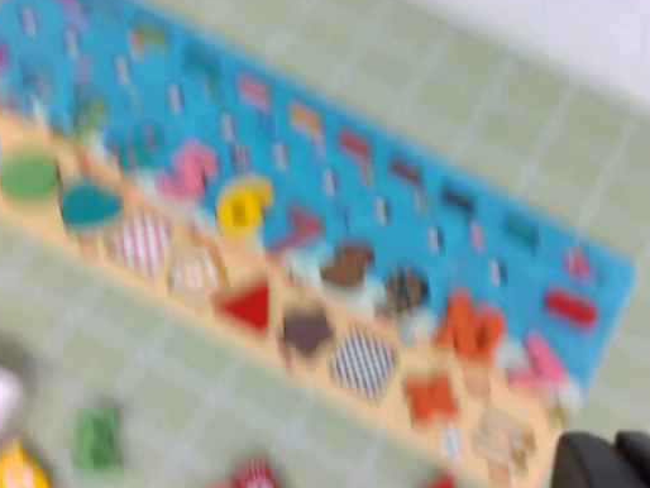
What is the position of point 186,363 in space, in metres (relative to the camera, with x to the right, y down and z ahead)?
(-0.080, 0.069, 0.437)

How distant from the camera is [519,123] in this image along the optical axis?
53.2cm

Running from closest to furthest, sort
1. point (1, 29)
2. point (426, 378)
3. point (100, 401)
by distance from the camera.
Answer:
point (100, 401) < point (426, 378) < point (1, 29)

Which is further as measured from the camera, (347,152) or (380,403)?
(347,152)

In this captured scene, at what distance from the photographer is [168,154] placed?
482mm

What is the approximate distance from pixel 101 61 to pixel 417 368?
0.920 feet

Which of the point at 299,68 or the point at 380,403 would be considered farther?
the point at 299,68

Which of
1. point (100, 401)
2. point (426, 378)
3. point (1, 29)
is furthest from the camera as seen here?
point (1, 29)

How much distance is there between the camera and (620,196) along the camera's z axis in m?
0.524

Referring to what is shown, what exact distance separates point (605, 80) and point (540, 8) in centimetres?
6.8

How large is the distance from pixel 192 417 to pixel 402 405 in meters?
0.122

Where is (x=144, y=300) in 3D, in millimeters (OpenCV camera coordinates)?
(-106, 33, 446)

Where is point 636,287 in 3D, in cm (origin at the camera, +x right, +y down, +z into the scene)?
(19.9, 2.8, 50.1)

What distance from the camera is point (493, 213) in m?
0.502

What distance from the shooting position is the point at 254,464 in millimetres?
422

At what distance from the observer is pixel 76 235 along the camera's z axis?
45.6 centimetres

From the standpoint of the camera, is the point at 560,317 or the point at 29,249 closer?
the point at 29,249

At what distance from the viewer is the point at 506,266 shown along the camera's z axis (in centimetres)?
48.9

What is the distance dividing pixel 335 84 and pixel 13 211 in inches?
8.77

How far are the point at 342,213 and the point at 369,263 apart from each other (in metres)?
0.037

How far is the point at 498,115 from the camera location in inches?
20.92

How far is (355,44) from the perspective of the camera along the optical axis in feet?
1.749

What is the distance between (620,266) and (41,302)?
1.184ft
